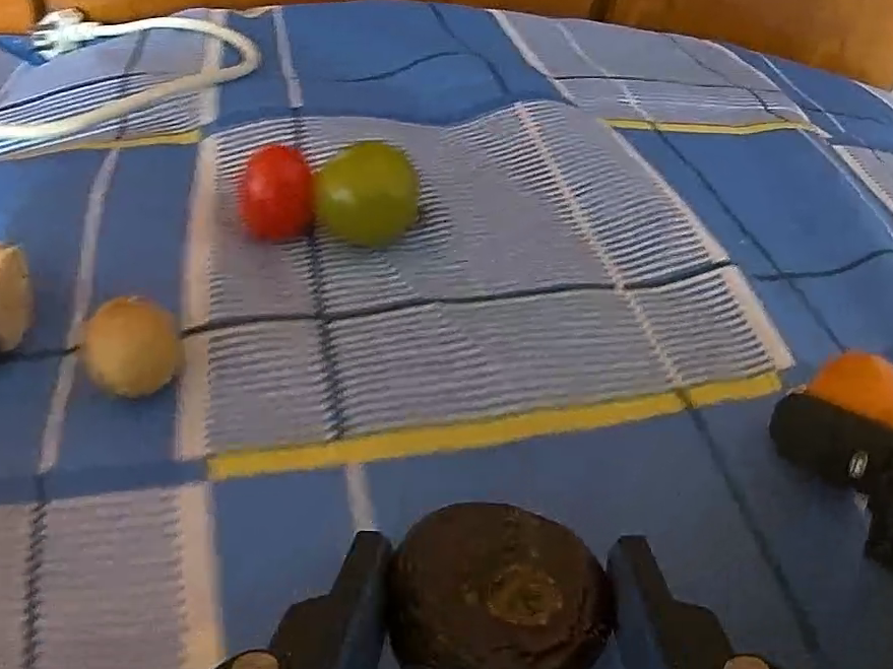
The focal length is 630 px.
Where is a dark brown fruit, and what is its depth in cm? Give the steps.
Pixel: (500, 601)
Opposite edges: (389, 601), (612, 601)
Size in pixels = 612 - 389 = 223 px
Physical size: about 4.0 cm
Depth = focal length * physical size / size in pixels = 630 * 4.0 / 223 = 11.3 cm
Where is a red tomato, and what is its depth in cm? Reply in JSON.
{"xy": [274, 193], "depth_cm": 17.5}
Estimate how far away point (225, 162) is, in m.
0.206
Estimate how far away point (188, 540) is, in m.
0.122
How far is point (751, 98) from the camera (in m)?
0.330
